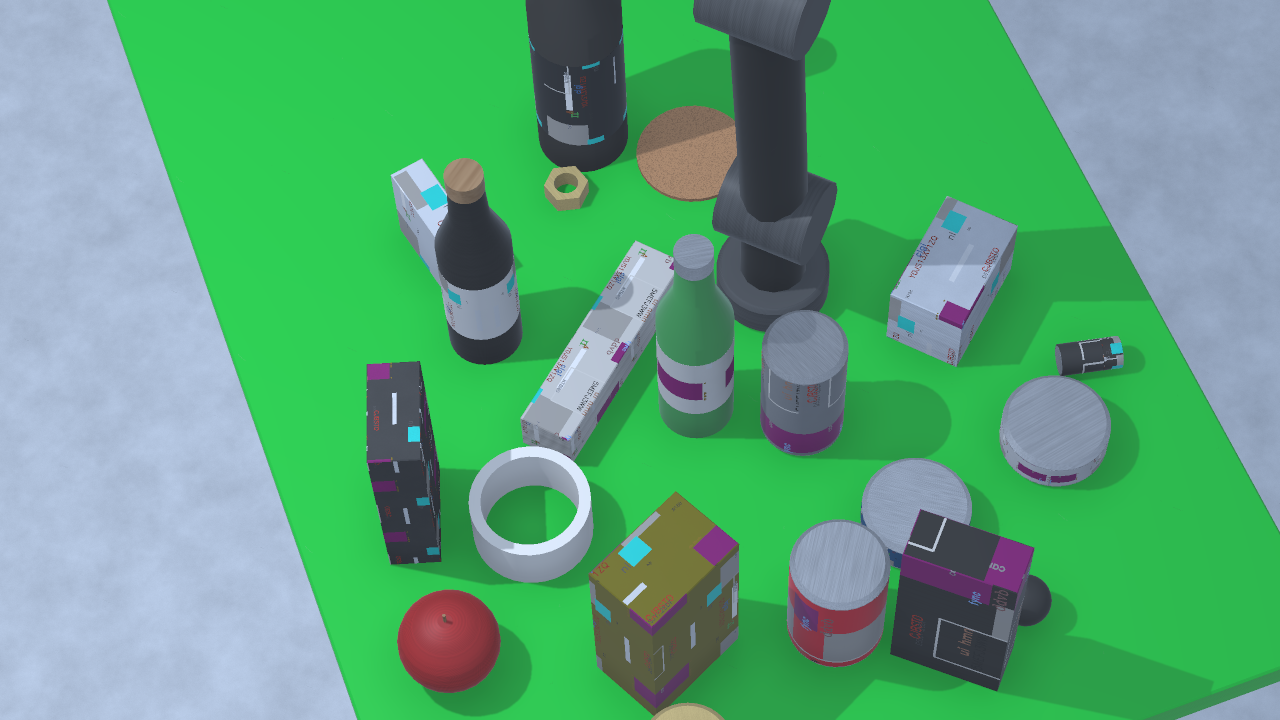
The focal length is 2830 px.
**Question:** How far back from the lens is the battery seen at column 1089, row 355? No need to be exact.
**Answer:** 7 feet

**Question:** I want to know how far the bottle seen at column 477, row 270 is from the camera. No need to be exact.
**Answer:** 7 feet

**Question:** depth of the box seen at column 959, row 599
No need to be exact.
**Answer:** 7 feet

